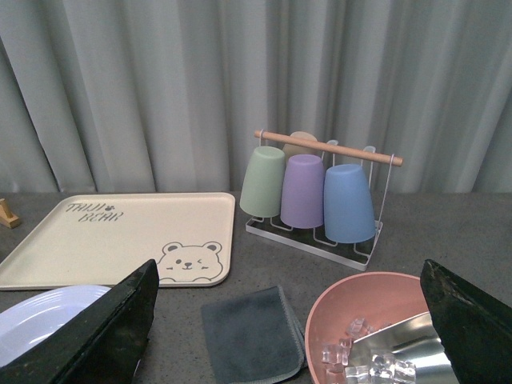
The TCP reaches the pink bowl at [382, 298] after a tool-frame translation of 6in to the right, 9in down and 8in forward.
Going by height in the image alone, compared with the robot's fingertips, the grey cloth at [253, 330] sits lower.
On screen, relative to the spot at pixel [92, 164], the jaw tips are lower.
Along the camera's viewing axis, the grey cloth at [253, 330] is 17in out.
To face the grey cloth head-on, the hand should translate 1in to the left and 12in down.
